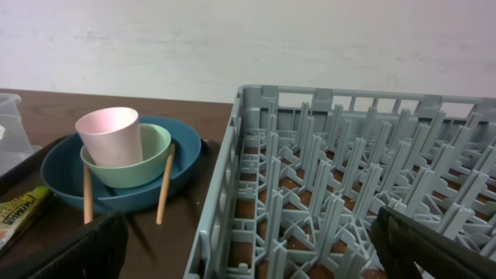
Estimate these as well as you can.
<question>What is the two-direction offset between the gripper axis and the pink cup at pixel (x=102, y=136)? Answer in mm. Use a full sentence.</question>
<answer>In the gripper's frame, pointing the fingers straight at the pink cup at pixel (x=102, y=136) calls for a shift of 172mm to the left and 50mm down.</answer>
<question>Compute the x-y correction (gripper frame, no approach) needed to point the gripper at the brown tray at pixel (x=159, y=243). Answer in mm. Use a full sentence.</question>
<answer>To line the gripper up with the brown tray at pixel (x=159, y=243) in its own frame, it should move 97mm to the left and 150mm down.</answer>
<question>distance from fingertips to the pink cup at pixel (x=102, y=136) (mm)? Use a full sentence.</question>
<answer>The straight-line distance between the gripper tips and the pink cup at pixel (x=102, y=136) is 268mm.</answer>
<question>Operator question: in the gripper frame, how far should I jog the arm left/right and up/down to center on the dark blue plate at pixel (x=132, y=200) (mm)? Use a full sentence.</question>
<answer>Aligning the claw with the dark blue plate at pixel (x=132, y=200) in the gripper frame takes 129mm to the left and 109mm down.</answer>
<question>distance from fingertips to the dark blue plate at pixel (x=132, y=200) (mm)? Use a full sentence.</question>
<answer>The straight-line distance between the gripper tips and the dark blue plate at pixel (x=132, y=200) is 229mm.</answer>
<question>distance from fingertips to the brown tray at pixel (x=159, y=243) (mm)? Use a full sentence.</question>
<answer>The straight-line distance between the gripper tips and the brown tray at pixel (x=159, y=243) is 221mm.</answer>
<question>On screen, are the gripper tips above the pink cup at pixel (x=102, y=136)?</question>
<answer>No.</answer>
